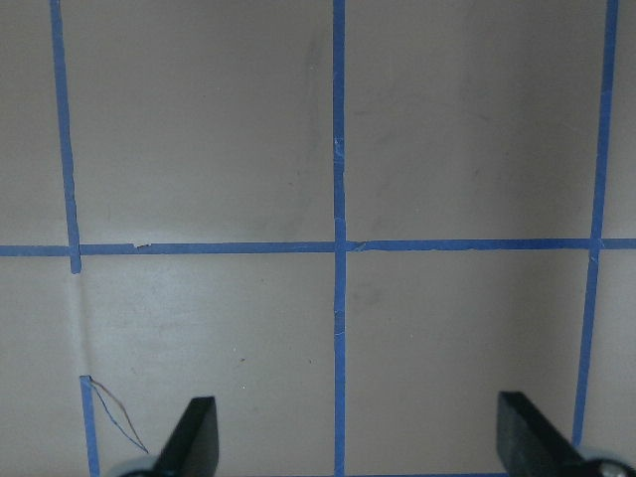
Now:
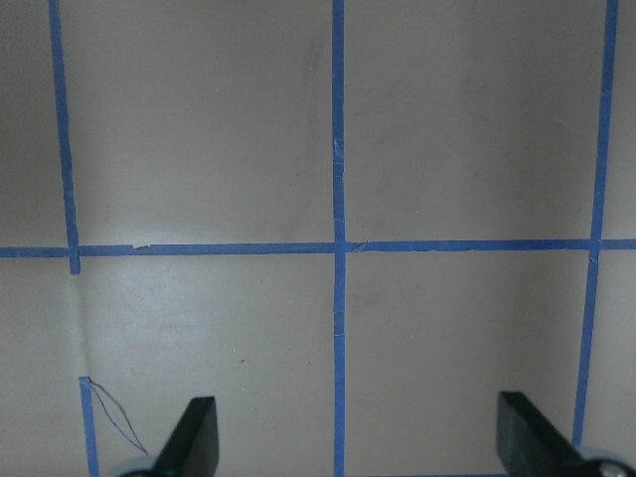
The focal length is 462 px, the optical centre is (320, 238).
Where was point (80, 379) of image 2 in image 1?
[81, 377]
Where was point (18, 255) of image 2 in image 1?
[19, 254]
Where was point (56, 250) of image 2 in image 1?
[56, 249]
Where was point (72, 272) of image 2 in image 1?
[72, 271]
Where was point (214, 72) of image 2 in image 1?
[215, 71]
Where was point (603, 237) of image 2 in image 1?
[603, 236]
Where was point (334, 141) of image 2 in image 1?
[335, 140]
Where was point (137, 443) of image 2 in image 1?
[138, 442]
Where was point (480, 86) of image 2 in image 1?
[480, 86]
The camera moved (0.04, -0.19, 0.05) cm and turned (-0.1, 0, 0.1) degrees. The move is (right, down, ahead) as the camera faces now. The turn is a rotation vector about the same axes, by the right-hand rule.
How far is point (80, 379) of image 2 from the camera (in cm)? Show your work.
In image 1: (81, 377)
Lens distortion: small
With the camera's turn undone = (81, 377) rotated by (0.1, 0, -0.1) degrees = (81, 377)
Shift in y = 377 - 379 = -2 px, too small to triangulate
Depth: about 44.7 cm
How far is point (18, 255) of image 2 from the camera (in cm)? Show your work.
In image 1: (19, 254)
Lens distortion: small
With the camera's turn undone = (19, 254) rotated by (0.1, 0, -0.1) degrees = (19, 254)
Shift in x = 19 - 18 = 1 px, too small to triangulate
Depth: about 42.7 cm
